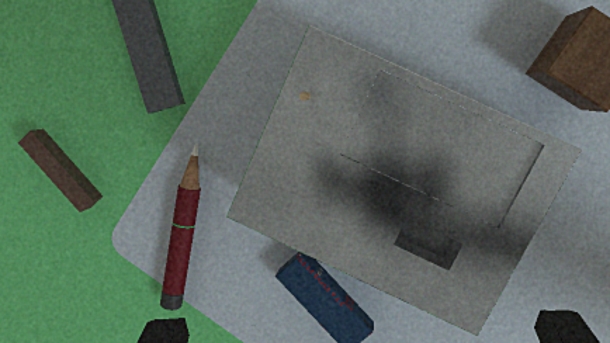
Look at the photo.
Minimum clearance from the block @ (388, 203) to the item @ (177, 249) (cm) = 3.5
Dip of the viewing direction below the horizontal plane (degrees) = 78
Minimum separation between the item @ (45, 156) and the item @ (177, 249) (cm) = 5.7
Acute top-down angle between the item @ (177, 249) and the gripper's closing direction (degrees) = 77
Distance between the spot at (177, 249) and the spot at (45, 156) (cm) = 11.3
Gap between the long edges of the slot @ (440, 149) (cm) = 5.1
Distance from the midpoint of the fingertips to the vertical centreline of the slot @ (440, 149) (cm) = 4.4
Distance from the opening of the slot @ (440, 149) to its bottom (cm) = 0.4
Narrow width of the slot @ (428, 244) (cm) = 1.7
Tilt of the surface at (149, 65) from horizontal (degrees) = 0
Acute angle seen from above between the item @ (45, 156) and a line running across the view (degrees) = 49
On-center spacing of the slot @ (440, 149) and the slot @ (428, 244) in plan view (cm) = 5.3
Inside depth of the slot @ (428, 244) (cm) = 2.3
